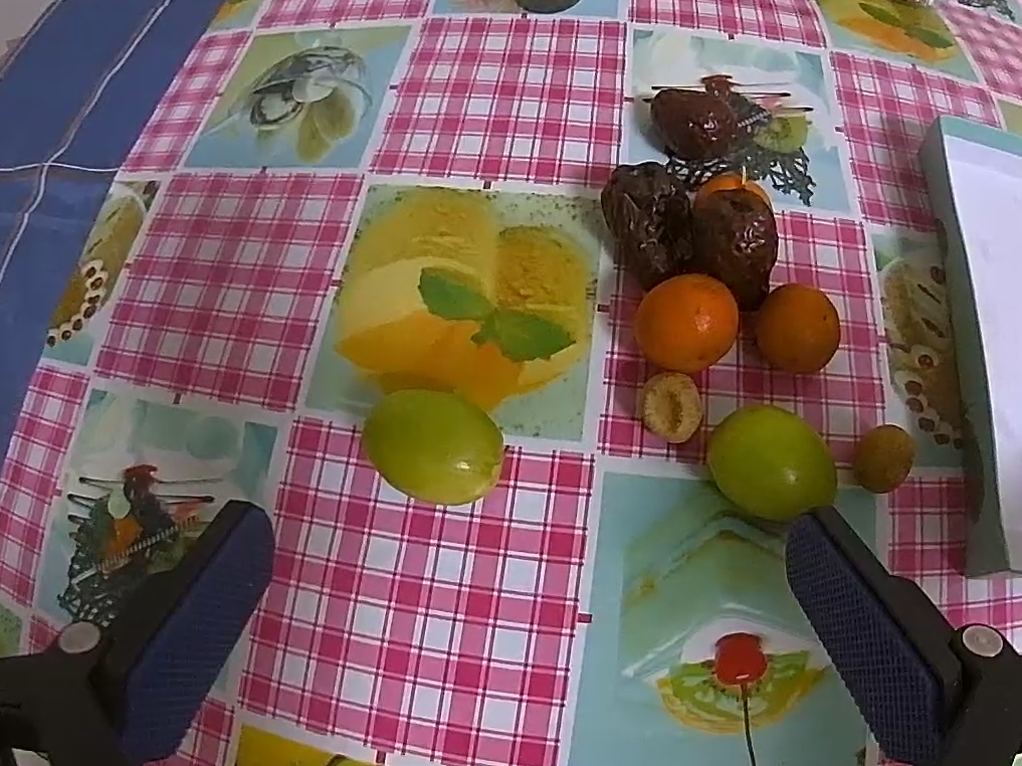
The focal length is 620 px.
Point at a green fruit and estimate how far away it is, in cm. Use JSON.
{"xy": [433, 444], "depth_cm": 19.8}
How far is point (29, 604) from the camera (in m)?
0.20
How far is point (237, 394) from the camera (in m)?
0.24
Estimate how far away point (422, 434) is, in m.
0.20
